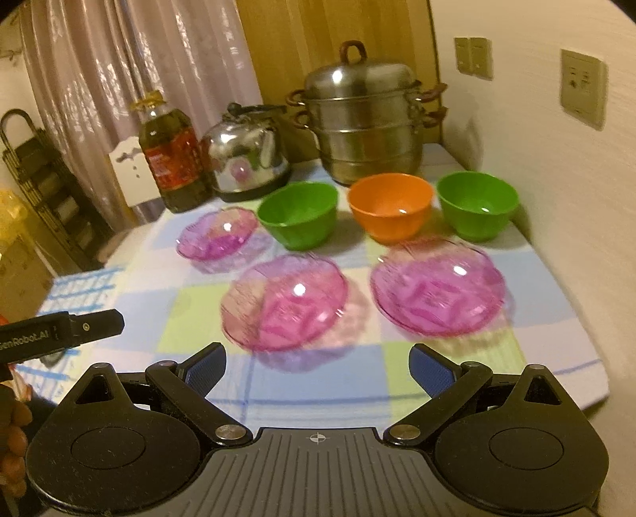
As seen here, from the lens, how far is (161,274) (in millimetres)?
583

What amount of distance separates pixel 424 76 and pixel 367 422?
34.08 inches

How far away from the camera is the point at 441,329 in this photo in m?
0.337

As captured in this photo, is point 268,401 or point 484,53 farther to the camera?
point 484,53

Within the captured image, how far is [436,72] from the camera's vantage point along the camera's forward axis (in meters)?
0.666

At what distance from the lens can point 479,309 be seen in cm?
33.9

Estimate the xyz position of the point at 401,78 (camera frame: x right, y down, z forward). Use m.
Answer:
(0.178, -0.405, 0.504)

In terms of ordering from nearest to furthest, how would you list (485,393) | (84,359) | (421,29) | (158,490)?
(158,490)
(485,393)
(84,359)
(421,29)

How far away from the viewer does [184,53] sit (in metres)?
1.264

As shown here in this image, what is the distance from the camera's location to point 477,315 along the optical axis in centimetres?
33.2

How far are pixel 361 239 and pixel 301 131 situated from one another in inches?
18.30

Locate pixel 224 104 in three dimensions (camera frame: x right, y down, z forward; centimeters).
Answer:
(-54.4, -100.6, 151.3)

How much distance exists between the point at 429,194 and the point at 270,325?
33.5cm

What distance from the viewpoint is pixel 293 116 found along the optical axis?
2.305 ft

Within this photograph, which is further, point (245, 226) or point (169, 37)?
point (169, 37)

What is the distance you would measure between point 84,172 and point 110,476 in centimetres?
259.3

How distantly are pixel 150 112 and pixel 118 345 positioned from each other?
1.952ft

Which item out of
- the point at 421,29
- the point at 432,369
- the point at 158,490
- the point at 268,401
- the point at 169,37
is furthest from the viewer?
the point at 169,37

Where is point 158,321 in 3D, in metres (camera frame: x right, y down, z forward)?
(-0.284, 0.087, 0.479)

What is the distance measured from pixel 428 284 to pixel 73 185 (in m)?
2.665

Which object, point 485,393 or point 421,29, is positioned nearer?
point 485,393

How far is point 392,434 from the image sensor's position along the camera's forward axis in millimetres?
55

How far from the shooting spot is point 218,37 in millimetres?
1227
